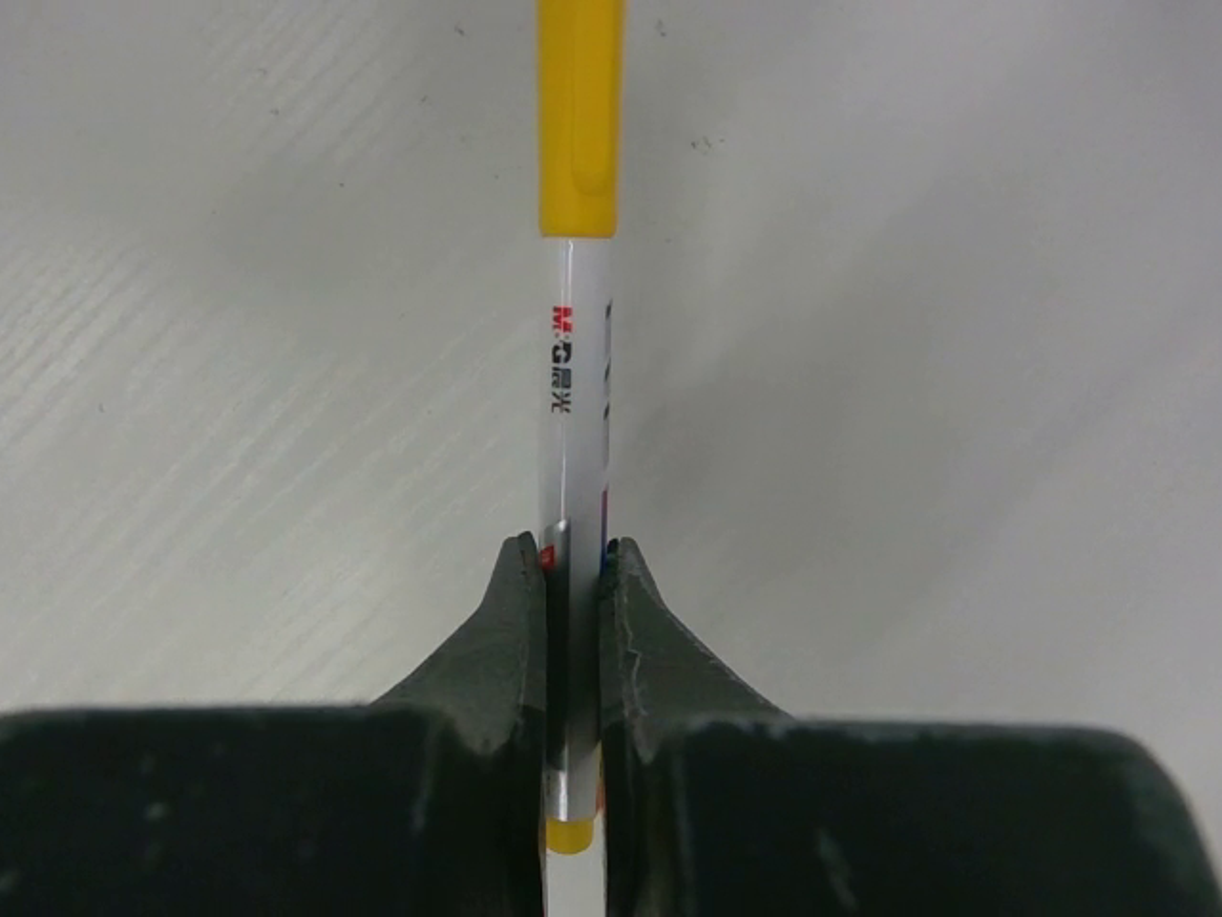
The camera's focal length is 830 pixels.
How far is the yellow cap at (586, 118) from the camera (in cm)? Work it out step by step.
True span ≈ 1.0 cm
Endpoints: (539, 118), (617, 118)
Span in the image = 617 - 539 = 78 px
Depth = focal length × true span / span in the image = 830 × 1.0 / 78 = 10.6 cm
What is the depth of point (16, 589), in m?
0.16
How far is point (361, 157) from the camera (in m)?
0.16
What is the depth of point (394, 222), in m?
0.16
